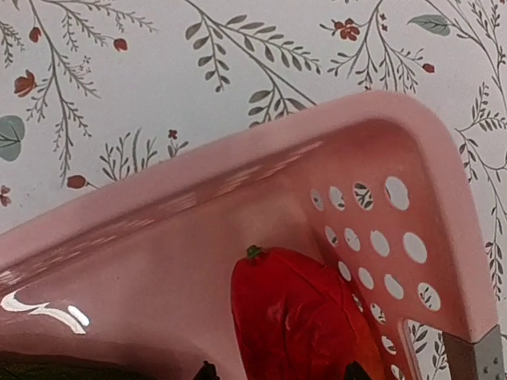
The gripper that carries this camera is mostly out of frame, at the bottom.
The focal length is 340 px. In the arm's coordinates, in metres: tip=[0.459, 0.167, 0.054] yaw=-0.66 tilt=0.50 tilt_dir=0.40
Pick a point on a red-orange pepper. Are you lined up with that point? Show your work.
Red-orange pepper: at (303, 345)
Spot straight below the gripper: (273, 365)
Error right in the picture ≈ 0.009 m
Error up in the picture ≈ 0.007 m
Picture right, in the arm's axes = (cos(yaw), sin(yaw)) = (cos(-0.66), sin(-0.66)) = (0.790, -0.613)
Picture up, in the arm's axes = (-sin(yaw), cos(yaw)) = (0.613, 0.790)
Move = error right × picture right + error up × picture up = 0.009 × (0.790, -0.613) + 0.007 × (0.613, 0.790) = (0.011, 0.000) m
Goal = tip + move = (0.459, 0.167) + (0.011, 0.000) = (0.470, 0.167) m
Distance to move = √(0.011² + 0.000²) = 0.011 m
Lined up (within 0.02 m)? 0.011 < 0.02, so yes
